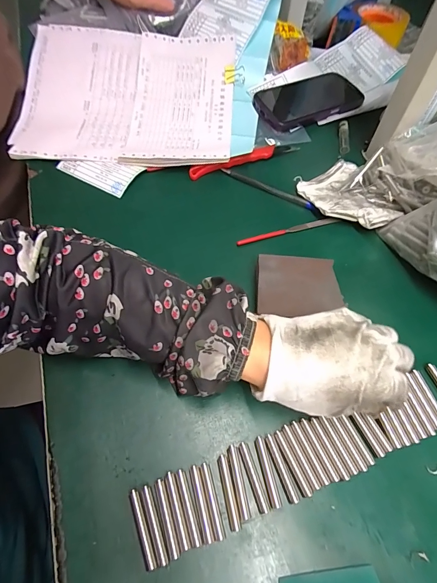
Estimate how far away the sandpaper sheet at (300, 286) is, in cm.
31.6
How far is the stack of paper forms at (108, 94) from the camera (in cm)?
46.4
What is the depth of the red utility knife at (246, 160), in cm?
43.1
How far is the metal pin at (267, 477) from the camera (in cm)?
25.1
